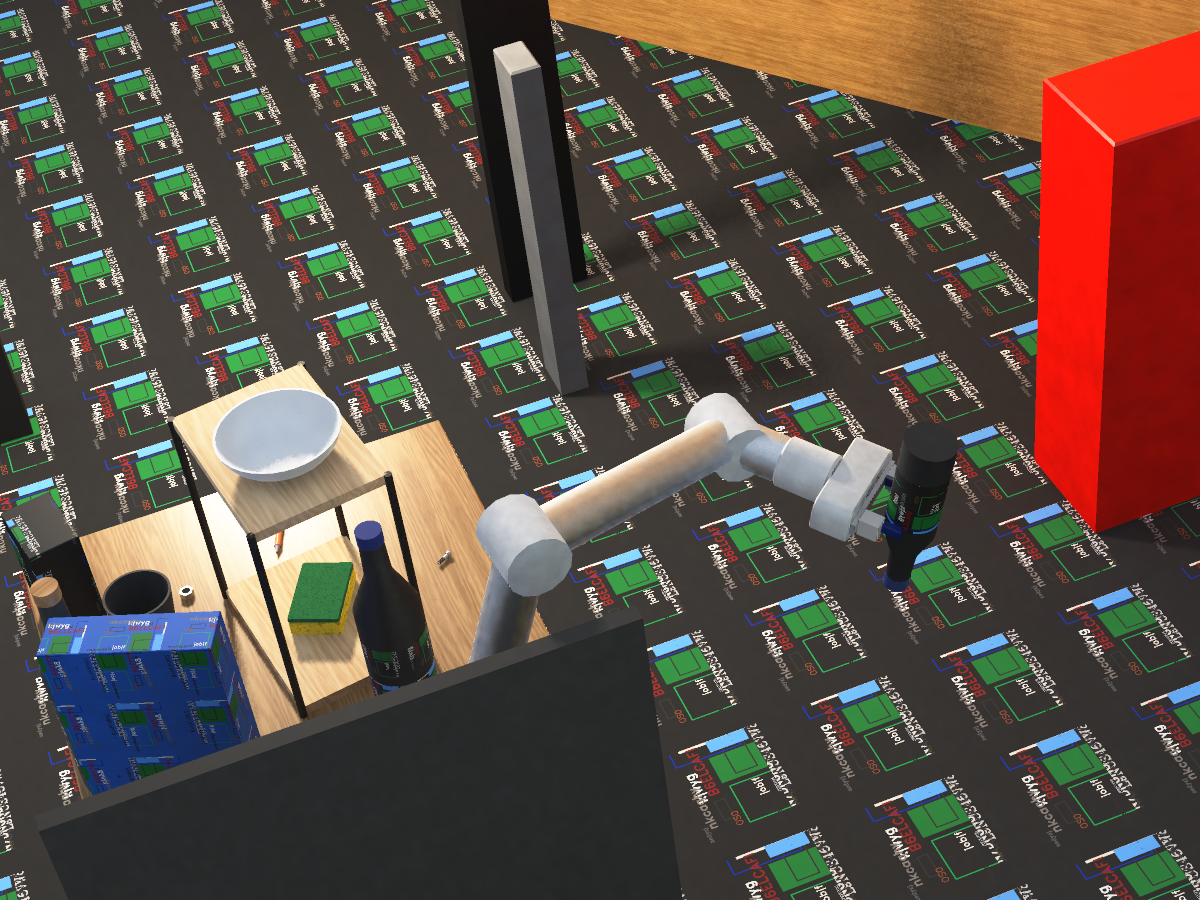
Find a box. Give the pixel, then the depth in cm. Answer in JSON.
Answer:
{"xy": [53, 553], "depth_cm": 262.0}

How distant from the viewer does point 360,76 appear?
5.324 metres

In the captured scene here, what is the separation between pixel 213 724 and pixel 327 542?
474mm

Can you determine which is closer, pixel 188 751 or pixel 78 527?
pixel 188 751

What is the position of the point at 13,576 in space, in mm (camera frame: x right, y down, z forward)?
(-1088, 235, 4129)

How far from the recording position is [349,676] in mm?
2627

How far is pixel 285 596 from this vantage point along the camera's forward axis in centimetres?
274.2

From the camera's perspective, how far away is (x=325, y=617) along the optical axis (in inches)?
104.98

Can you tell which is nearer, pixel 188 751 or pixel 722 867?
pixel 188 751

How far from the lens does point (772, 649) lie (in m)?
3.778

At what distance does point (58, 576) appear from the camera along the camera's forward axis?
8.668 feet

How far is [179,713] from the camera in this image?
7.752 feet

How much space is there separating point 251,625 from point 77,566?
0.220 metres

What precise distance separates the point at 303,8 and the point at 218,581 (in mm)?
3133

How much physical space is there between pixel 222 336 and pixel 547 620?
1132 millimetres

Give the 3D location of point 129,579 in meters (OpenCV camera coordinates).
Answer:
(-0.566, 0.156, 2.676)

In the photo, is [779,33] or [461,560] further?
[779,33]

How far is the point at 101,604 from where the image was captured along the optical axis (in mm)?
2700

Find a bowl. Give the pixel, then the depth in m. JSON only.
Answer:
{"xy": [277, 434], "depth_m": 2.532}
